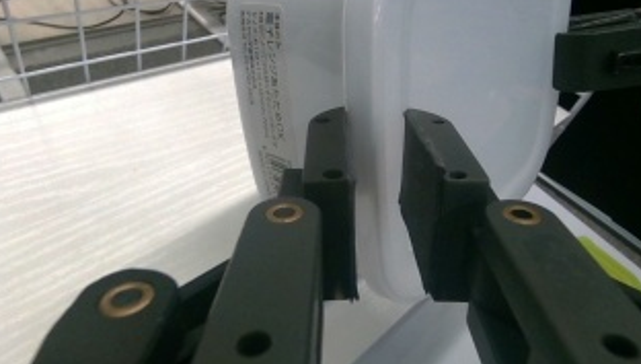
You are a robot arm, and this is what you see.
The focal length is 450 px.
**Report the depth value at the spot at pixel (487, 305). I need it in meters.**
Approximately 0.075 m.

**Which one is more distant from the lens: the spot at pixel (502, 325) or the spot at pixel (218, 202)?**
The spot at pixel (218, 202).

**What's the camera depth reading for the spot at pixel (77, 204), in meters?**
Approximately 0.401 m.

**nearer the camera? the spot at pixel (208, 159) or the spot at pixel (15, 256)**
The spot at pixel (15, 256).

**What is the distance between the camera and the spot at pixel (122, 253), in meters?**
Approximately 0.378 m.

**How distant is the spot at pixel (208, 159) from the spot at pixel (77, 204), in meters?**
Approximately 0.127 m.

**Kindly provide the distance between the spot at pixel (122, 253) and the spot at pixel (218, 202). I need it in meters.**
Approximately 0.096 m.

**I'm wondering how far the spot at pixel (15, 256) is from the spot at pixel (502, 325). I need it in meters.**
Approximately 0.388 m.

